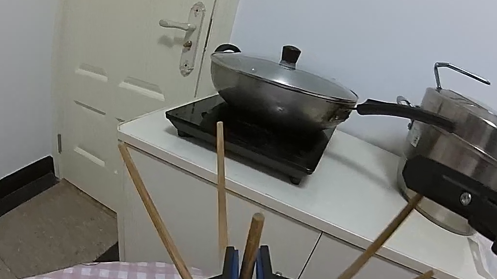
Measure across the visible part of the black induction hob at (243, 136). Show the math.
True span: about 28.1 cm
Edge pixels: (166, 115), (320, 157)
Apparent span = sqrt((320 - 166)^2 + (157 - 115)^2) = 160 px
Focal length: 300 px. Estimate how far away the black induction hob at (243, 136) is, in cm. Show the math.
Depth = focal length * true span / apparent span = 300 * 28.1 / 160 = 52.7 cm
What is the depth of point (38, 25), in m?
1.04
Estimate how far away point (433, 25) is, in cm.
61.6
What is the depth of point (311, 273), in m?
0.47
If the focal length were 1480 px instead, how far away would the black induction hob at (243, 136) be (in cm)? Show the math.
Depth = focal length * true span / apparent span = 1480 * 28.1 / 160 = 259.9 cm
